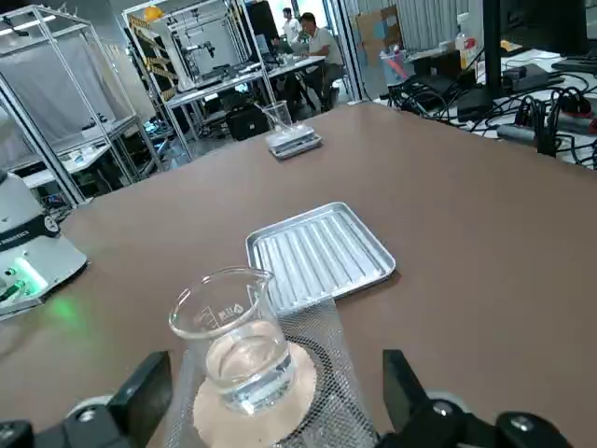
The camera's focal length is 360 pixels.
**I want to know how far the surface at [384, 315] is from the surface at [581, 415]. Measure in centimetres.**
19.4cm

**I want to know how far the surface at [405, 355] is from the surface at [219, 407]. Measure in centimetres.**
21.9cm

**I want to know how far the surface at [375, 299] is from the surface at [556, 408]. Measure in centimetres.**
20.7cm

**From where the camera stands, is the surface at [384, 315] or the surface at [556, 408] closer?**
The surface at [556, 408]

